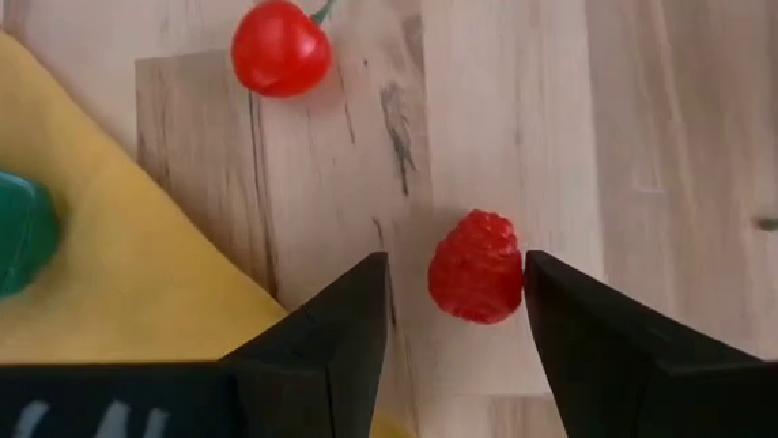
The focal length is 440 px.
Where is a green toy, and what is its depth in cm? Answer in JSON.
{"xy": [18, 225], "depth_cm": 10.6}
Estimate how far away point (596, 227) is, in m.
0.117
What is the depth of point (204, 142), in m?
0.130
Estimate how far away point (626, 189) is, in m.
0.117
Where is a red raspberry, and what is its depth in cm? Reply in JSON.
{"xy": [474, 275], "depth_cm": 10.5}
